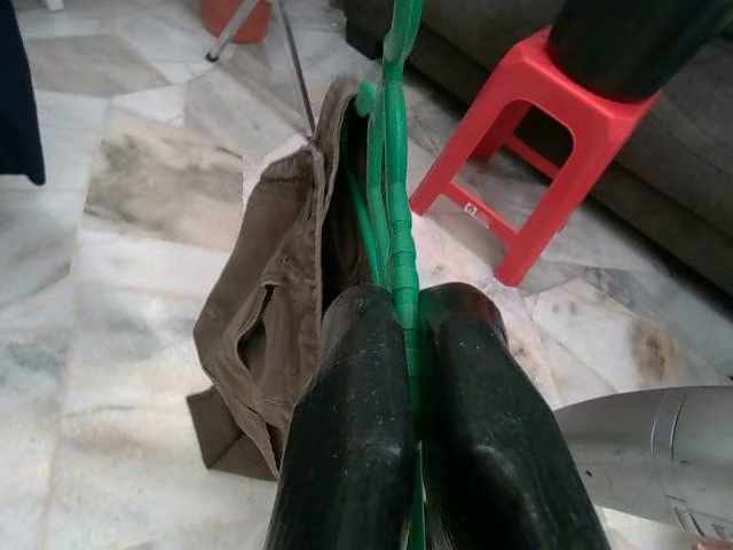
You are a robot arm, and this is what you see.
(1) Measure the surface at (254, 68) to the surface at (118, 453), straight line. (Unit: millimeters)
Solution: 1051 millimetres
(2) Compare the depth of the surface at (254, 61) and the surface at (118, 453); which is closer to the camera?
Solution: the surface at (118, 453)
(3) Depth of the surface at (254, 68) from the viewer (millimeters)?
Solution: 1299 millimetres
